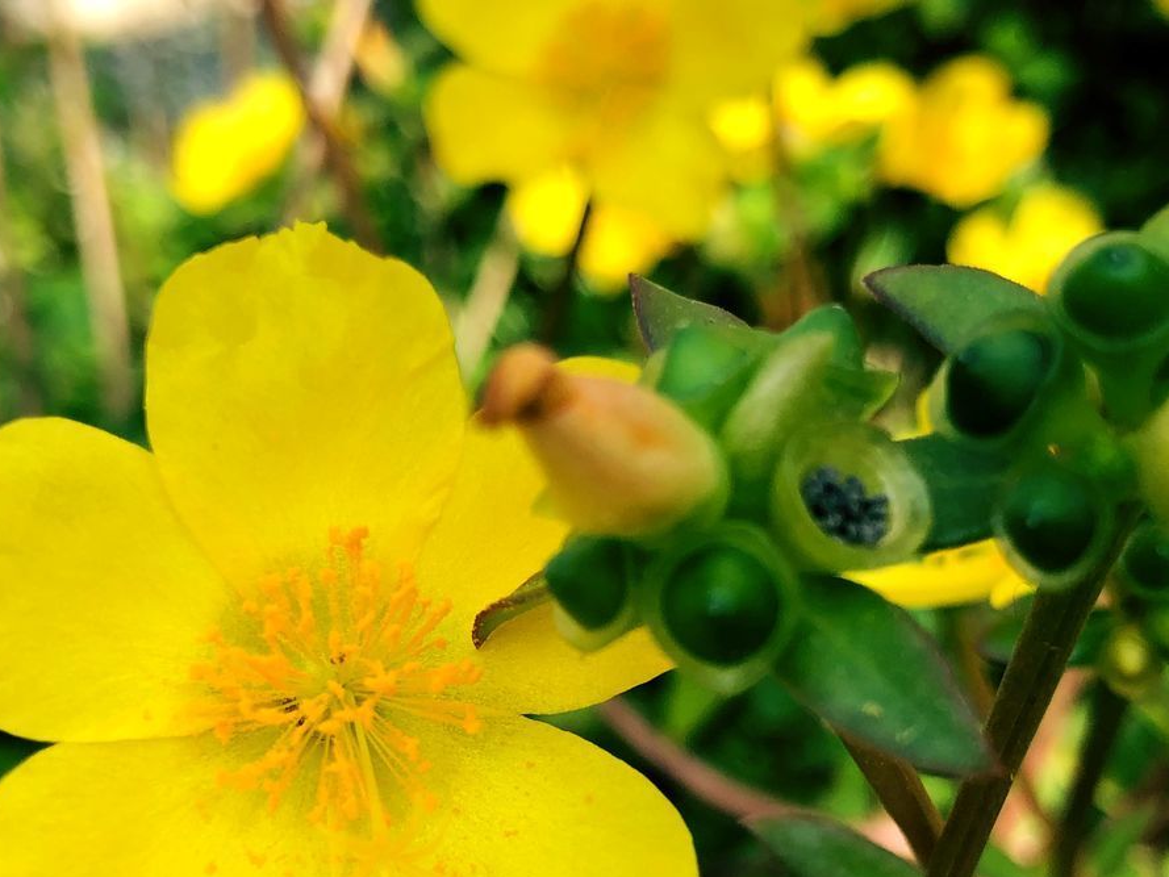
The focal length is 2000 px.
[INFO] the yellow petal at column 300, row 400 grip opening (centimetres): 1.1
